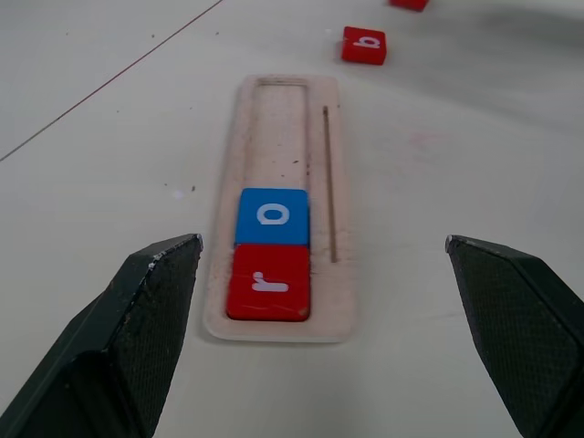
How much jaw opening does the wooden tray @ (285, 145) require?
5.8 centimetres
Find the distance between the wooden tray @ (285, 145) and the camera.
18.9 centimetres
